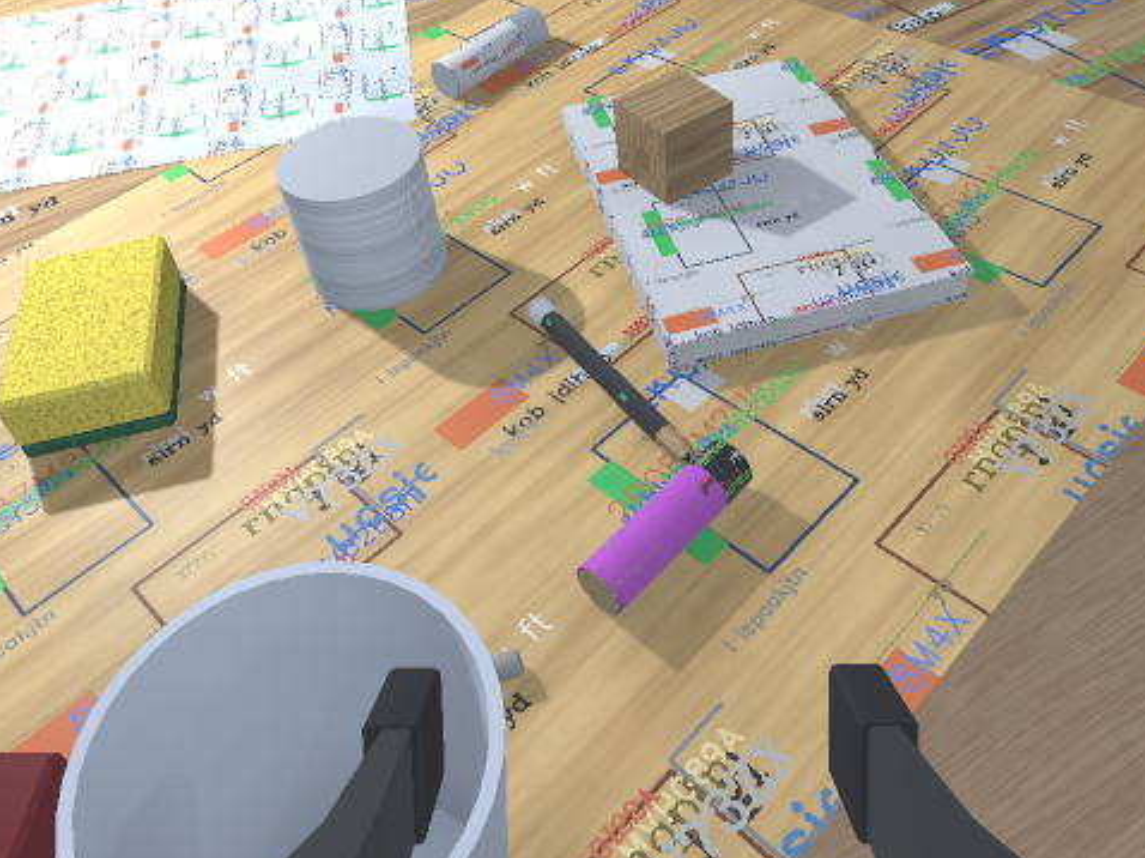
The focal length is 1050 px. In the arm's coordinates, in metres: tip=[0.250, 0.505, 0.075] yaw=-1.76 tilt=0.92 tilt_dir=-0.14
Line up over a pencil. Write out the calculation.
Pencil: pixel (609, 377)
Going straight down, the gripper lands: below the image
Gap right in the image ~ -0.010 m
Gap up in the image ~ 0.184 m
Image right, in the arm's axes = (cos(yaw), sin(yaw)) = (cos(-1.76), sin(-1.76)) = (-0.188, -0.982)
Image up, in the arm's axes = (-sin(yaw), cos(yaw)) = (0.982, -0.188)
Move = gap right * image right + gap up * image up = -0.010 * (-0.188, -0.982) + 0.184 * (0.982, -0.188) = (0.183, -0.025) m
New position = tip + move = (0.250, 0.505) + (0.183, -0.025) = (0.433, 0.480) m
Distance to move = sqrt(0.183**2 + (-0.025)**2) = 0.185 m
Lined up before moving (within 0.02 m)? 0.185 >= 0.02, so no
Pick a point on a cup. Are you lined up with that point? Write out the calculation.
Cup: pixel (279, 748)
Going straight down, the gripper lands: below the image
Gap right in the image ~ -0.089 m
Gap up in the image ~ 0.033 m
Image right, in the arm's axes = (cos(yaw), sin(yaw)) = (cos(-1.76), sin(-1.76)) = (-0.188, -0.982)
Image up, in the arm's axes = (-sin(yaw), cos(yaw)) = (0.982, -0.188)
Move = gap right * image right + gap up * image up = -0.089 * (-0.188, -0.982) + 0.033 * (0.982, -0.188) = (0.049, 0.081) m
New position = tip + move = (0.250, 0.505) + (0.049, 0.081) = (0.299, 0.586) m
Distance to move = sqrt(0.049**2 + 0.081**2) = 0.095 m
Lined up (within 0.02 m)? 0.095 >= 0.02, so no
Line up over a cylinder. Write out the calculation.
Cylinder: pixel (362, 212)
Going straight down, the gripper lands: below the image
Gap right in the image ~ -0.100 m
Gap up in the image ~ 0.241 m
Image right, in the arm's axes = (cos(yaw), sin(yaw)) = (cos(-1.76), sin(-1.76)) = (-0.188, -0.982)
Image up, in the arm's axes = (-sin(yaw), cos(yaw)) = (0.982, -0.188)
Move = gap right * image right + gap up * image up = -0.100 * (-0.188, -0.982) + 0.241 * (0.982, -0.188) = (0.255, 0.053) m
New position = tip + move = (0.250, 0.505) + (0.255, 0.053) = (0.505, 0.558) m
Distance to move = sqrt(0.255**2 + 0.053**2) = 0.260 m
Lined up before moving (within 0.02 m)? 0.260 >= 0.02, so no
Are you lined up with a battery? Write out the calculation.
Battery: pixel (664, 526)
Going straight down, the gripper lands: below the image
Gap right in the image ~ 0.007 m
Gap up in the image ~ 0.111 m
Image right, in the arm's axes = (cos(yaw), sin(yaw)) = (cos(-1.76), sin(-1.76)) = (-0.188, -0.982)
Image up, in the arm's axes = (-sin(yaw), cos(yaw)) = (0.982, -0.188)
Move = gap right * image right + gap up * image up = 0.007 * (-0.188, -0.982) + 0.111 * (0.982, -0.188) = (0.108, -0.028) m
New position = tip + move = (0.250, 0.505) + (0.108, -0.028) = (0.358, 0.477) m
Distance to move = sqrt(0.108**2 + (-0.028)**2) = 0.112 m
Lined up (within 0.02 m)? 0.112 >= 0.02, so no
